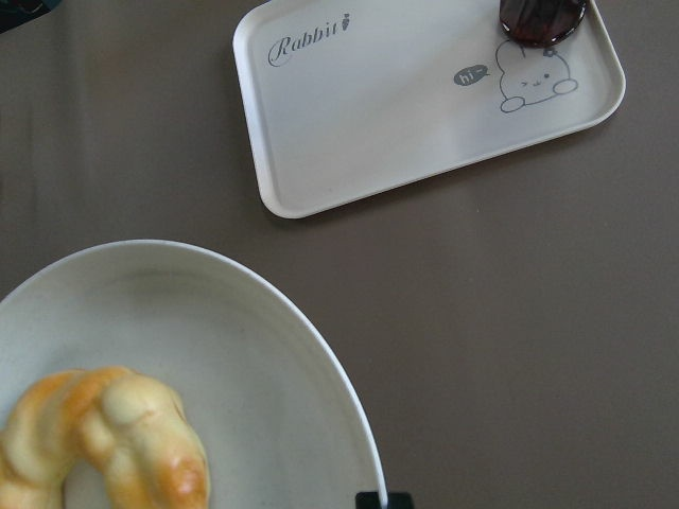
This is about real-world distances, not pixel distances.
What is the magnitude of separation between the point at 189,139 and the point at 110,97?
122mm

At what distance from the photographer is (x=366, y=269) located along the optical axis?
1.368 feet

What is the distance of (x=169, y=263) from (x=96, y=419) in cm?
6.3

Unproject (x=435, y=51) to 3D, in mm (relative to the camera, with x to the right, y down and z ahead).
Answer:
(83, -177, 430)

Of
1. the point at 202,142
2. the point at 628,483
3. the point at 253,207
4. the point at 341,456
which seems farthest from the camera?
the point at 202,142

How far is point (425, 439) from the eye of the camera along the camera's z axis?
0.380m

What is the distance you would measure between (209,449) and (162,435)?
0.026m

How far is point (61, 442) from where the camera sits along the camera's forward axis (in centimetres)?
18.5

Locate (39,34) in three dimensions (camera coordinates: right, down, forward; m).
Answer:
(-0.365, -0.265, 0.591)

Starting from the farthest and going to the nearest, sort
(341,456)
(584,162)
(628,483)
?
(584,162) → (628,483) → (341,456)

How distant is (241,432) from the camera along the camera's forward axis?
198 millimetres

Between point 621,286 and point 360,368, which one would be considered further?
point 360,368

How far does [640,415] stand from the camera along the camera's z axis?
340mm

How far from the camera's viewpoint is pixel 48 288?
205 mm

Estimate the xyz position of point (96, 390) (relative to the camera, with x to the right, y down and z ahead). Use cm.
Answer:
(-9.3, 5.2, 18.5)

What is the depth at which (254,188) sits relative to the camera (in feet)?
1.523

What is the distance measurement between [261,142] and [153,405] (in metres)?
0.327

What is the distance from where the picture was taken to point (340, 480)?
0.571 feet

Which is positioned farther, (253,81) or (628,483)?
(253,81)

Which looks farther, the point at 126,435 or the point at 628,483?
the point at 628,483

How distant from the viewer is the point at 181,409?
0.641 ft

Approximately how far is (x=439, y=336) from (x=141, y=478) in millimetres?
264

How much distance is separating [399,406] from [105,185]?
37.7 cm
